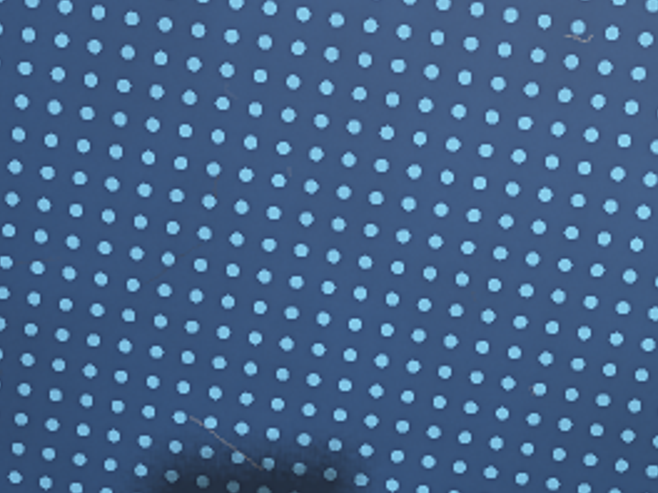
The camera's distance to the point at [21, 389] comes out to 22 cm.
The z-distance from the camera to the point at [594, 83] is 18 cm.
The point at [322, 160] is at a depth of 20 cm.
